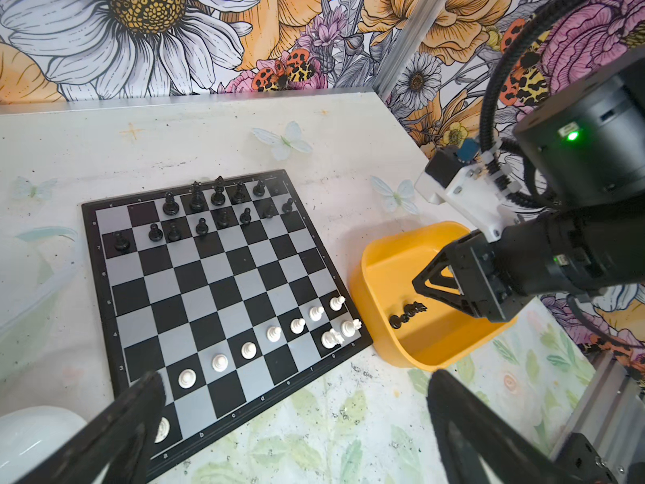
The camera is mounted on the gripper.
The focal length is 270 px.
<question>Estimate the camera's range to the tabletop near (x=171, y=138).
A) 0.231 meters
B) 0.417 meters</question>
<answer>B</answer>
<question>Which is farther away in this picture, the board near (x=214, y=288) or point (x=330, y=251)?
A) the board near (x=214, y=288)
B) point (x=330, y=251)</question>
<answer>B</answer>
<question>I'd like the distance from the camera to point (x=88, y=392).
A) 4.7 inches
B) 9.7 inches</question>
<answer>B</answer>
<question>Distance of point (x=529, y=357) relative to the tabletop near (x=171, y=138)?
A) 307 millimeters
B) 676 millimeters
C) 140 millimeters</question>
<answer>B</answer>
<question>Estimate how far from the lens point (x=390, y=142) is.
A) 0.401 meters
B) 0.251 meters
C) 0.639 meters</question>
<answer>C</answer>
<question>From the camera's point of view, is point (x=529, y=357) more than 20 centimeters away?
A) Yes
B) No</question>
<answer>A</answer>
